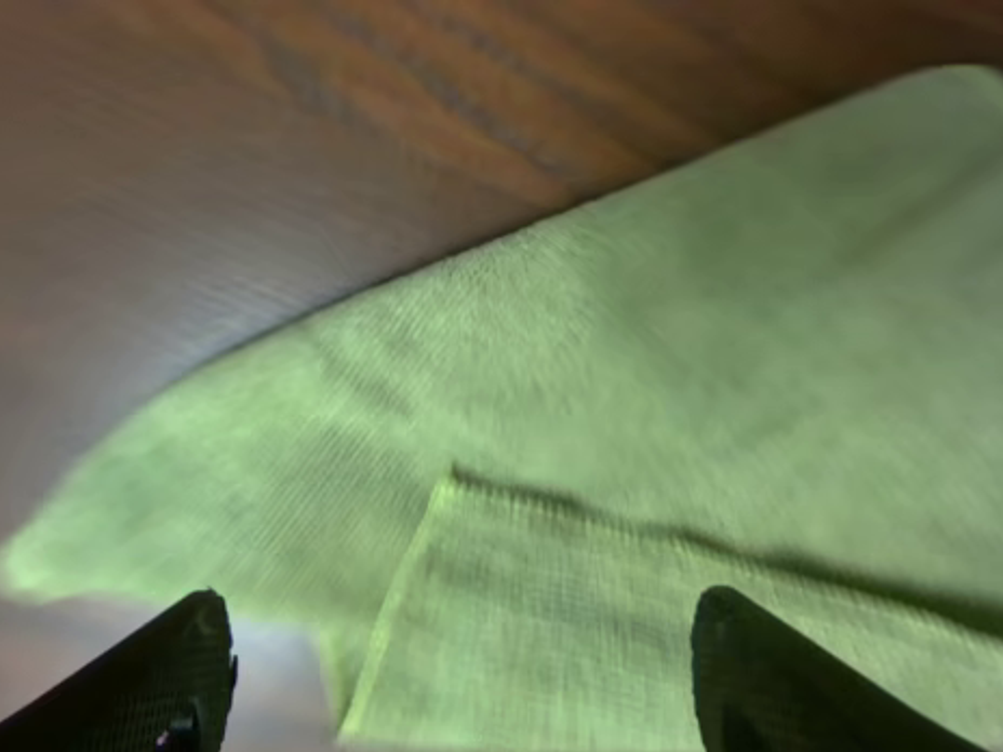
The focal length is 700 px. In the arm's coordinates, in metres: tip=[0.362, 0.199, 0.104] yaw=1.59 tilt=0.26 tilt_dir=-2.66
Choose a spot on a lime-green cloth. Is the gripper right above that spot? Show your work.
Lime-green cloth: at (772, 381)
Going straight down, the gripper lands at: (500, 431)
Offset right in the picture ≈ 0.075 m
Offset up in the picture ≈ 0.017 m
Picture right, in the arm's axes = (cos(yaw), sin(yaw)) = (cos(1.59), sin(1.59)) = (-0.019, 1.000)
Picture up, in the arm's axes = (-sin(yaw), cos(yaw)) = (-1.000, -0.019)
Move = offset right × picture right + offset up × picture up = 0.075 × (-0.019, 1.000) + 0.017 × (-1.000, -0.019) = (-0.018, 0.075) m
Target = tip + move = (0.362, 0.199) + (-0.018, 0.075) = (0.344, 0.274) m
Distance to move = √((-0.018)² + 0.075²) = 0.077 m
Lined up (within 0.02 m)? 0.077 ≥ 0.02, so no
